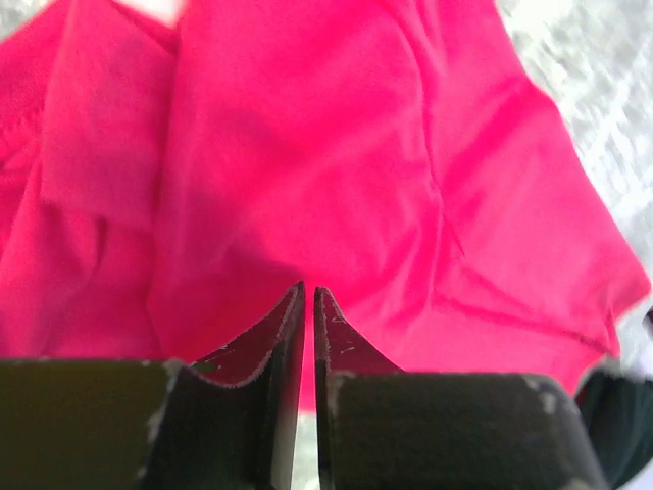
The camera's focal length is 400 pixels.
Along the viewing direction, how far away is the surface at (624,135)?
Answer: 31.4 cm
How far is the surface at (623,128) from where the picture was taken?
Answer: 30.8 cm
Distance of the surface at (386,59) from the lens?
Answer: 15.4 cm
Which is more close to camera, the surface at (124,161) or the surface at (506,351)?
Answer: The surface at (124,161)
